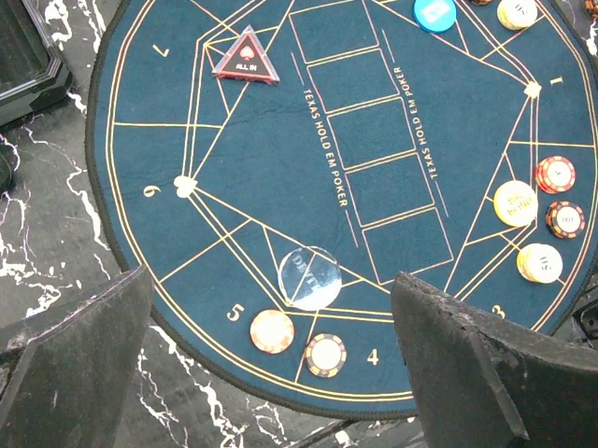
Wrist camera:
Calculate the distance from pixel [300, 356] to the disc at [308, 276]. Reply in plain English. Around 7.9 centimeters.
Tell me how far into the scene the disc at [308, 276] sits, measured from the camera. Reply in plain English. About 40.8 centimeters from the camera.
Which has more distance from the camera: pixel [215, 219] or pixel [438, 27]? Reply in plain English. Farther: pixel [438, 27]
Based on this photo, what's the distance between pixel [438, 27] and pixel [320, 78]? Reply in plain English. Roughly 15.4 centimeters.
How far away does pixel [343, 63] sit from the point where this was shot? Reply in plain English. It's 44.5 centimeters away.
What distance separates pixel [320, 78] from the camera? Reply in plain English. That's 43.8 centimeters.
